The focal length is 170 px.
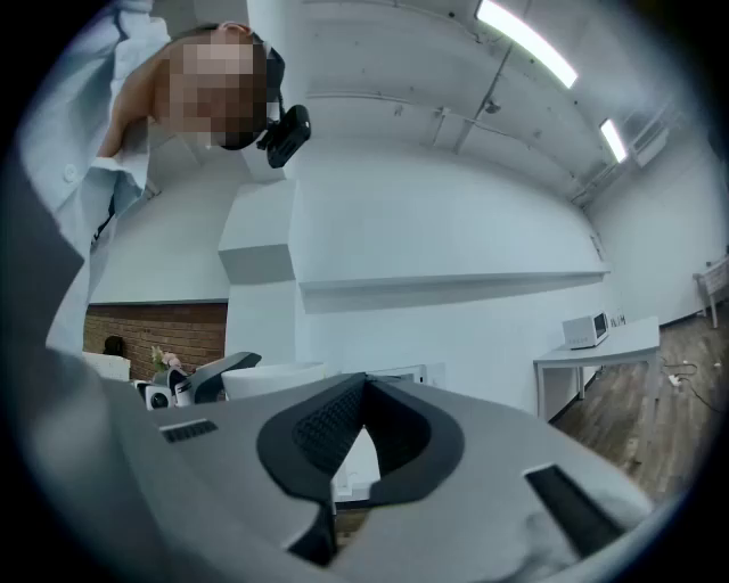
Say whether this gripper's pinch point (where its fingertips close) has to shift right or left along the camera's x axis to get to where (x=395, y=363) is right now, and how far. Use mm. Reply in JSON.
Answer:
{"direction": "right", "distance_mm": 184}

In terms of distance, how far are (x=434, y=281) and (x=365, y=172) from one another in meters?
1.02

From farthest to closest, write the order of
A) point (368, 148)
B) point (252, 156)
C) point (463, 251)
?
point (368, 148) > point (463, 251) > point (252, 156)

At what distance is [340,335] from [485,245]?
3.943 feet

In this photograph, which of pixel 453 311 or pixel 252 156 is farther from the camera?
pixel 453 311

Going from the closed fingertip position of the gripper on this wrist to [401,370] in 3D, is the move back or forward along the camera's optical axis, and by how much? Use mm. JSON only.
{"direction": "forward", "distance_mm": 562}

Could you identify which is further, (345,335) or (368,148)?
(368,148)

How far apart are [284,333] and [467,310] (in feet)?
3.78

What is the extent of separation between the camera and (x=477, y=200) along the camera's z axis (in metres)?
1.28

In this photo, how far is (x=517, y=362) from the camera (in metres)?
0.99

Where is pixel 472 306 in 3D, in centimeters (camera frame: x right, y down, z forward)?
(75.8, 13.4, 110.3)

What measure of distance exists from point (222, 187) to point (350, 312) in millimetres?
1596

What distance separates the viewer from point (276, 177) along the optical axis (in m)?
0.89

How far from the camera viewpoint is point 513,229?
3.993 feet

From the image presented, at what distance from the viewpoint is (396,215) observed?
1100mm

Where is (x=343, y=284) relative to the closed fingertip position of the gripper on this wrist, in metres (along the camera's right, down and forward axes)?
(-0.119, -0.076, 0.869)

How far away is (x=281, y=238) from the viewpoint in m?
0.77

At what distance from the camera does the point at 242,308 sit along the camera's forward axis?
790 millimetres

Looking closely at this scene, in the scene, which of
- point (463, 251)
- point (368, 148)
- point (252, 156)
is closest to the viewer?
point (252, 156)

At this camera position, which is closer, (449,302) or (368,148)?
(449,302)

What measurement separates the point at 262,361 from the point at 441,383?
2.675ft

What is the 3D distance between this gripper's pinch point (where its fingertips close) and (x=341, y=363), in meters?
0.91

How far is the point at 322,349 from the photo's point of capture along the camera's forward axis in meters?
0.94

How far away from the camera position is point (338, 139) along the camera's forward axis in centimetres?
141.0

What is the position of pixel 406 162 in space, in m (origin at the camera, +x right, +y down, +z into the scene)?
(0.373, -1.154, 1.349)

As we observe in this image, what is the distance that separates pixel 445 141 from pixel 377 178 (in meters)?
1.09

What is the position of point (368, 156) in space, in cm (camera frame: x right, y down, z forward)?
(2.8, -118.4, 132.6)
